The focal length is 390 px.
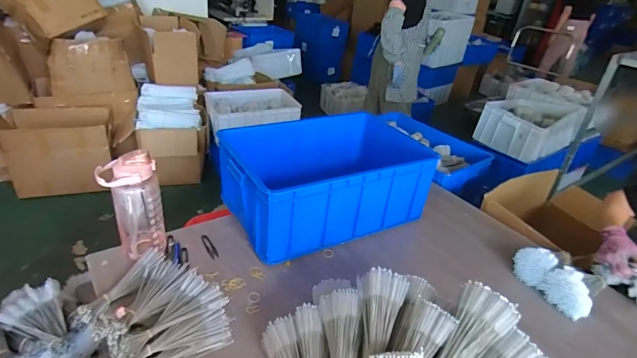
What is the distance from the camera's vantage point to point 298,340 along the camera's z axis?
772 millimetres

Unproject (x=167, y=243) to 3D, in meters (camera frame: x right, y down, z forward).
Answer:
(-0.420, 0.179, 1.084)

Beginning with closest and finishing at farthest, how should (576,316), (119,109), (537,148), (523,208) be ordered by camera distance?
1. (576,316)
2. (523,208)
3. (537,148)
4. (119,109)

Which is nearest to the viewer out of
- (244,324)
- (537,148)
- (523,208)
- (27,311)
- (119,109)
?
(244,324)

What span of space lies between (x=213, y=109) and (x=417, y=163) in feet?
6.046

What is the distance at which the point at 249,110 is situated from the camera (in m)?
2.730

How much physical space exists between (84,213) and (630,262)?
228.6 centimetres

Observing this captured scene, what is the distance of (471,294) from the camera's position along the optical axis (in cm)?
72.6

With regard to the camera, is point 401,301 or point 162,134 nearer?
point 401,301

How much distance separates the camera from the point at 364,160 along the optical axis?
146.2 centimetres

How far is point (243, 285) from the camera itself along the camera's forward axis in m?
0.993

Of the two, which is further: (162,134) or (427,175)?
(162,134)

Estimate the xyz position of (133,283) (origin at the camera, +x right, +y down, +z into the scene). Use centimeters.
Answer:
(-44.2, 24.9, 93.0)

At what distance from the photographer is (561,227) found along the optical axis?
166.8 cm

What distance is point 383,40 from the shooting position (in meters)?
2.406

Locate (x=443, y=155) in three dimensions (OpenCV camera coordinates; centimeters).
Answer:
(59.4, -11.1, 185.2)

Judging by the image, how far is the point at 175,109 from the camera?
238.7 cm

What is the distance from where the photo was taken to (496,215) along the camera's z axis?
1.356 m

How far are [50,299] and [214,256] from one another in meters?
0.511

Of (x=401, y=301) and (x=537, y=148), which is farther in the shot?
(x=537, y=148)

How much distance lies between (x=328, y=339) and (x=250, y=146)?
701 mm

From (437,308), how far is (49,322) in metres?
1.047

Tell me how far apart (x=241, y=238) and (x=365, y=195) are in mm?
386
